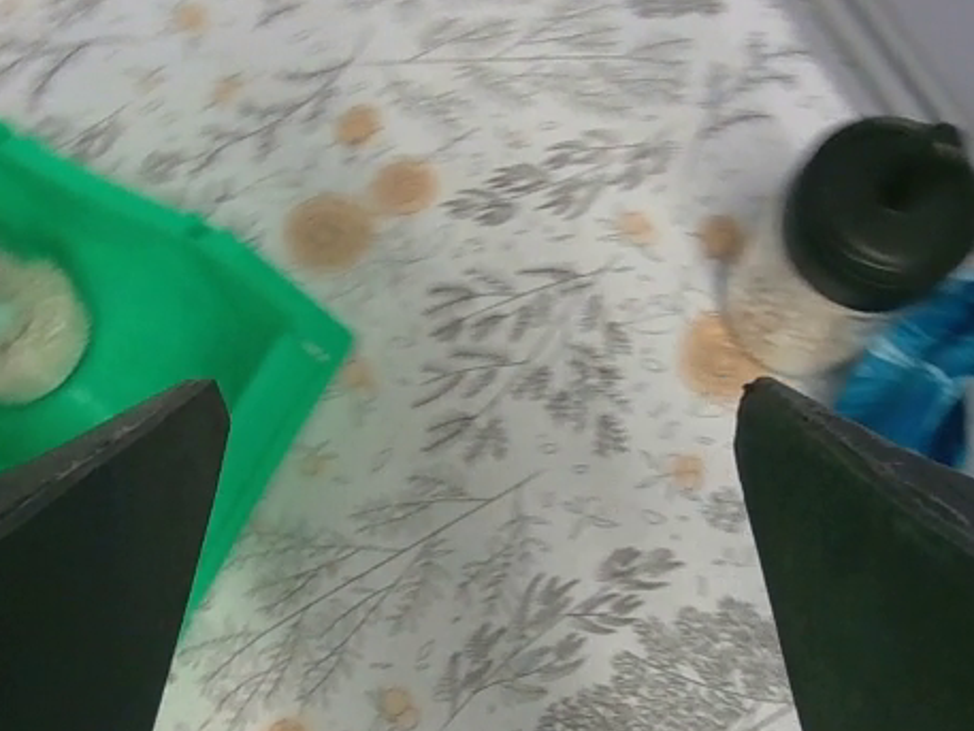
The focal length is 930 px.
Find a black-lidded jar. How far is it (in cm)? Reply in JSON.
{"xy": [864, 235], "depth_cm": 29.1}
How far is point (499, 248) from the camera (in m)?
0.410
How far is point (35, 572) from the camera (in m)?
0.089
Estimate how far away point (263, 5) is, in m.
0.455
